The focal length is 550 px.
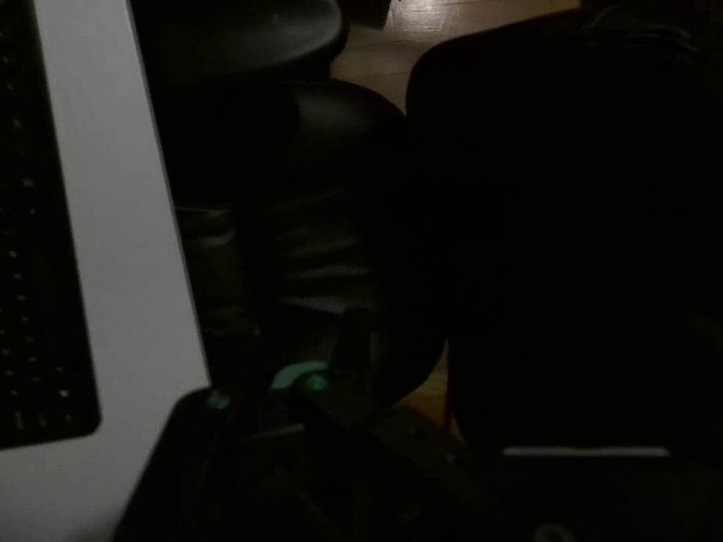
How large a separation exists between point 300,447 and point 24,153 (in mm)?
471

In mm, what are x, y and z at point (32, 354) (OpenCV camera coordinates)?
(-290, 74, 518)

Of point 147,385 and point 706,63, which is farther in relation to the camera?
point 147,385

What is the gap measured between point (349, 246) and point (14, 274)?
429 mm

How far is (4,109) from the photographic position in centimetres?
47.4

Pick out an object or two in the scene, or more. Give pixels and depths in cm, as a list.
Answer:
- backrest [603, 211]: 39.8 cm

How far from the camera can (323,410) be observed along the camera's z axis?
0.11 metres

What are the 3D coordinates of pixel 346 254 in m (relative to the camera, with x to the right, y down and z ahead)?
(-0.021, -0.024, 0.829)

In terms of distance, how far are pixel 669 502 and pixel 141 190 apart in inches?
19.77

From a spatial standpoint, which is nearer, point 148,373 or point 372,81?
point 148,373

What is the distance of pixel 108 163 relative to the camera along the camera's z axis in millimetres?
501

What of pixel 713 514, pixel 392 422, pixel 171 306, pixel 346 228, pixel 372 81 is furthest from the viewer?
pixel 372 81

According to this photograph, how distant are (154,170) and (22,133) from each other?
0.10 metres

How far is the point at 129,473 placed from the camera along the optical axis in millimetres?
565

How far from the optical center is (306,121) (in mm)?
755

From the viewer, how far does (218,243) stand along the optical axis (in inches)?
32.08

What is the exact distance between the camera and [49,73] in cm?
48.1

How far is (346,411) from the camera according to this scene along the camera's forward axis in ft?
0.35
